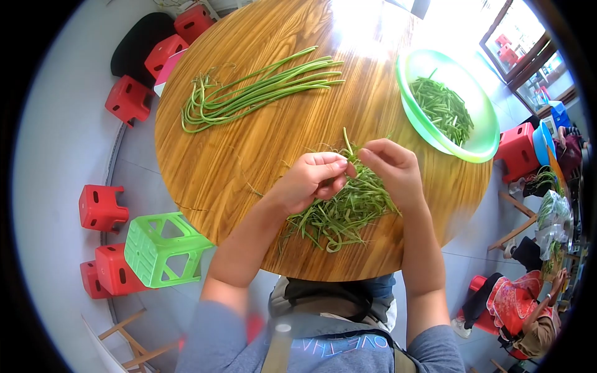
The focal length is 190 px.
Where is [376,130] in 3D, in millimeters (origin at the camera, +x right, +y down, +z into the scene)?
(149, -127, 358)

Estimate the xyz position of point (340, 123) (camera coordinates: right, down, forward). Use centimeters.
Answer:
(7.5, -13.9, 36.4)

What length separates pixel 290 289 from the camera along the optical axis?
458 mm

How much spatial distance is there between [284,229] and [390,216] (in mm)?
201

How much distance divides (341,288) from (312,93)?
1.526 ft

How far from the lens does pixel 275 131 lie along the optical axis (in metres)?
0.372

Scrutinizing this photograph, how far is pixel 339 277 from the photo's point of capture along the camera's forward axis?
325 millimetres

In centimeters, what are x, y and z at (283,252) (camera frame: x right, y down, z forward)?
(-3.8, 11.1, 33.9)

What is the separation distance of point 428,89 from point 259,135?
1.374 ft

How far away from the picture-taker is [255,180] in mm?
361

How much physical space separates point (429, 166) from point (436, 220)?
116 mm

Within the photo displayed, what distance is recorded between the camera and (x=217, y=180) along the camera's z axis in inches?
14.45

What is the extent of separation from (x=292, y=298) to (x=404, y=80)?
0.550 metres

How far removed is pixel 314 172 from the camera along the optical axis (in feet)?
0.791

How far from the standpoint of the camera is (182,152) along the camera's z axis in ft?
1.245

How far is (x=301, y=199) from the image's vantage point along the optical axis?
24.5 cm

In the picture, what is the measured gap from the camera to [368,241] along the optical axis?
1.084 ft
